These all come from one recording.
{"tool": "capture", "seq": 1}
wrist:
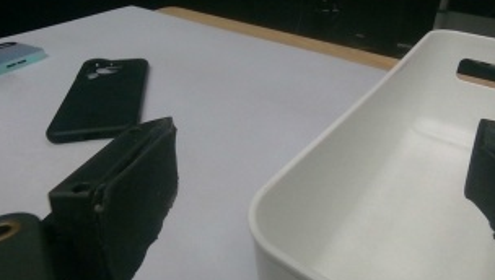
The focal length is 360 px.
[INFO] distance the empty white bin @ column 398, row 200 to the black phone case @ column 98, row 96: 305 millimeters
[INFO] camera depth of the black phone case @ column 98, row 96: 379 millimeters
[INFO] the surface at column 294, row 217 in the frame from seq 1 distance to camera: 167 millimeters
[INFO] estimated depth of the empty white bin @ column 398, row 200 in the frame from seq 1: 256 millimeters
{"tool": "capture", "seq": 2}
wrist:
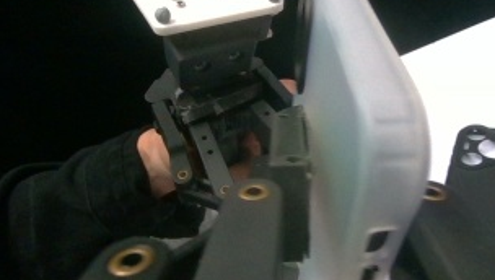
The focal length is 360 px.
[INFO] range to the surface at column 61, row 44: 935 millimeters
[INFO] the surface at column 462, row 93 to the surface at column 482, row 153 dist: 120 millimeters
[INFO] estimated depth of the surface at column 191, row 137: 195 millimeters
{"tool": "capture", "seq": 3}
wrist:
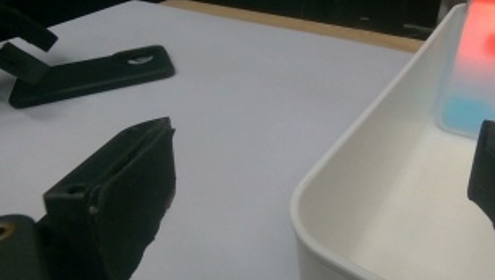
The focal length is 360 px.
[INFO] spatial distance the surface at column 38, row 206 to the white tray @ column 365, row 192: 224 millimeters
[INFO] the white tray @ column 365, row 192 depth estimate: 189 millimeters
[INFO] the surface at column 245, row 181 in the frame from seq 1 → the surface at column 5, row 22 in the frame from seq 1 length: 1107 millimeters
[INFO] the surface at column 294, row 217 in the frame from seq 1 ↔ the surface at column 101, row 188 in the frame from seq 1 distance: 115 millimeters
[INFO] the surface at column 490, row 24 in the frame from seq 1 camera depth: 1383 millimeters
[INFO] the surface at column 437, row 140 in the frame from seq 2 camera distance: 353 millimeters
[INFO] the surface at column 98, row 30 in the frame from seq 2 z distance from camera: 937 millimeters
